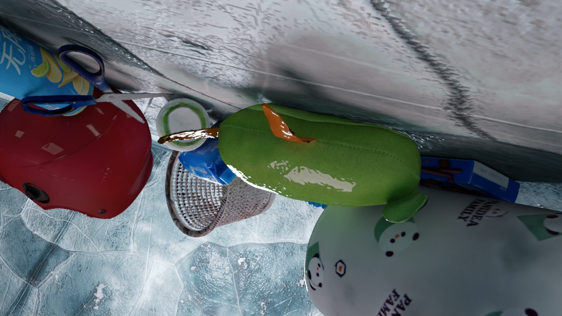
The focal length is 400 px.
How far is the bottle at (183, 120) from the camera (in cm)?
59.3
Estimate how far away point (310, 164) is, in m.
0.35
